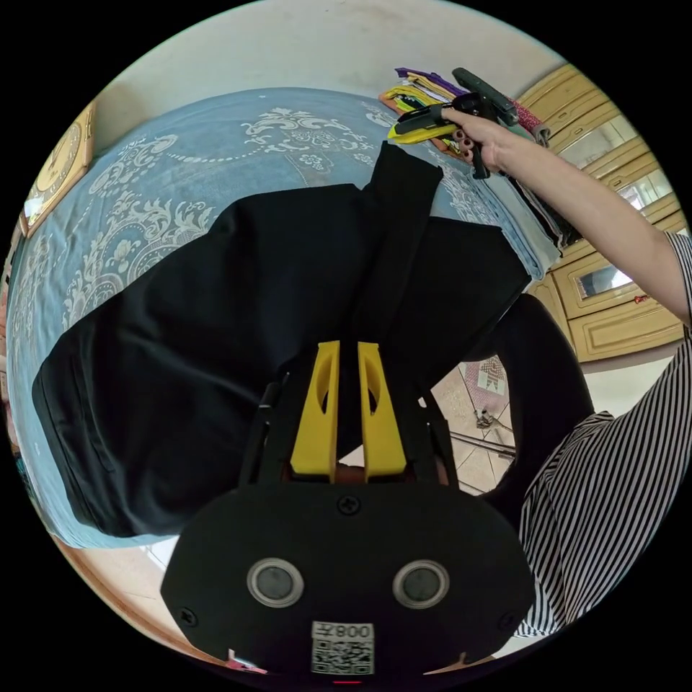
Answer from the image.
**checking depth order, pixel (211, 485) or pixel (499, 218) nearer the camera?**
Pixel (211, 485)

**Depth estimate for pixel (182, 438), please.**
13.5 centimeters

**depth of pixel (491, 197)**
40.8 centimeters

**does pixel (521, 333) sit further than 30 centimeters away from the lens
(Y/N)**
Y

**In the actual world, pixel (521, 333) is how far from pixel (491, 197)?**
42.3 centimeters

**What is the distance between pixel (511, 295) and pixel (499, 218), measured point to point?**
30.3 centimeters

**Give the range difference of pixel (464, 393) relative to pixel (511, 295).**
67.3 centimeters

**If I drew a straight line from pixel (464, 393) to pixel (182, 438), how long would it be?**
122.4 centimeters

